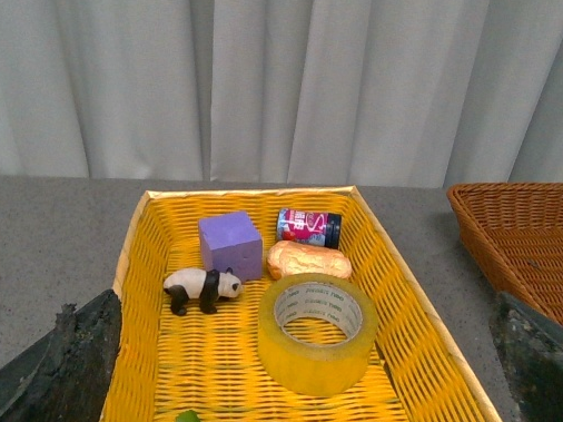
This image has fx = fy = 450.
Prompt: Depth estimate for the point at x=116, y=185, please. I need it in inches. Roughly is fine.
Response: The depth is 27 inches.

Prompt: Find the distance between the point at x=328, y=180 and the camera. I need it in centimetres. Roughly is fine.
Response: The camera is 74 centimetres from the point at x=328, y=180.

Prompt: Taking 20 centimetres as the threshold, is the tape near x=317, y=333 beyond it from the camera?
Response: Yes

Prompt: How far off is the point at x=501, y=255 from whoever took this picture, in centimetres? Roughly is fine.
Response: 49 centimetres from the camera.

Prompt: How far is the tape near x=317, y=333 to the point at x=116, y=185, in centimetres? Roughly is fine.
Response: approx 42 centimetres

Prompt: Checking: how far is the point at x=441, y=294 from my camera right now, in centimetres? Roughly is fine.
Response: Roughly 53 centimetres from the viewpoint.

